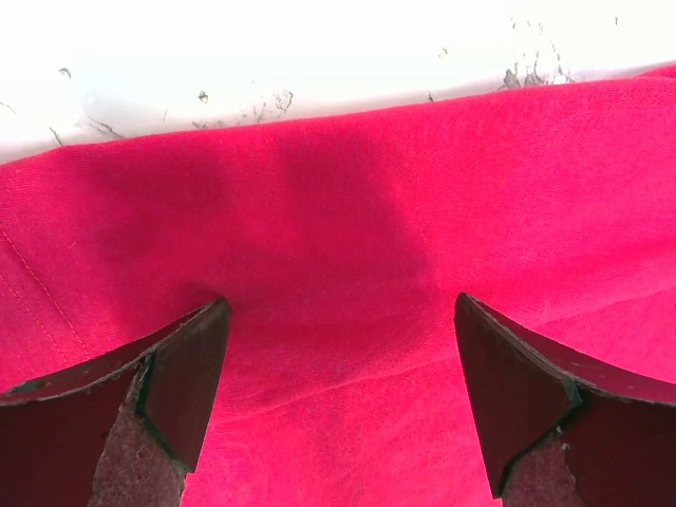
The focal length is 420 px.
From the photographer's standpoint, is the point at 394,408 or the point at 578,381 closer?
the point at 578,381

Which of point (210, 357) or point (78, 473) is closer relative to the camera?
point (78, 473)

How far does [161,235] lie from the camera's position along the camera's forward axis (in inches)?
5.19

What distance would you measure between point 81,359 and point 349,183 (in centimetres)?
10.8

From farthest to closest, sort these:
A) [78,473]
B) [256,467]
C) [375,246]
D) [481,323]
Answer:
[256,467] → [375,246] → [481,323] → [78,473]

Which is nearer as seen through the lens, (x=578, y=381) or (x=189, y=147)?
(x=578, y=381)

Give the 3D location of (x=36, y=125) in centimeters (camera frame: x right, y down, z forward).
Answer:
(-9.3, -3.9, 12.3)

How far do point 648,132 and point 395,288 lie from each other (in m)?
0.110

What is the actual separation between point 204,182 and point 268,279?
0.038 m

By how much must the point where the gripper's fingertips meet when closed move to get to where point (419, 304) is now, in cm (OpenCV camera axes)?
(3.0, 0.0, 0.7)

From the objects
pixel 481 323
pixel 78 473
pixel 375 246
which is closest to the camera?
pixel 78 473

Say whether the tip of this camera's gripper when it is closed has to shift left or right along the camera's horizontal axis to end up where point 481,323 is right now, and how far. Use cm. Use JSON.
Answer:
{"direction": "right", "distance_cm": 4.2}

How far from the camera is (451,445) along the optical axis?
18.9 centimetres

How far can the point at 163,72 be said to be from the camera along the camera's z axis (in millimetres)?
125

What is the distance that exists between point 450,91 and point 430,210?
0.137ft

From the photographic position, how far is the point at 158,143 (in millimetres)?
123

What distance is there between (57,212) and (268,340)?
0.078 m

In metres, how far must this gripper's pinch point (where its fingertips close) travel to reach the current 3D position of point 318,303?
0.008

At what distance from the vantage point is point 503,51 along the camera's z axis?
0.465 ft

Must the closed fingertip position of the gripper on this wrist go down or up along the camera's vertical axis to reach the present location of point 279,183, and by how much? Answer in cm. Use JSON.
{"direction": "up", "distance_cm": 4.1}

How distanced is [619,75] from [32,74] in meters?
0.197

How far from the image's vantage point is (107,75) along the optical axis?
0.122 meters

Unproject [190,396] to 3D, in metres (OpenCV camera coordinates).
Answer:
(-0.042, 0.038, 0.112)

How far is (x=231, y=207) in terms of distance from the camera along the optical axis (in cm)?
13.1

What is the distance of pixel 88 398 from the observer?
0.068 meters

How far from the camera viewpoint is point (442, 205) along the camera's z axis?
0.145m

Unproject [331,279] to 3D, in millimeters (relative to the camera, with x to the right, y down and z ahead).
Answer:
(-5, 9, 147)
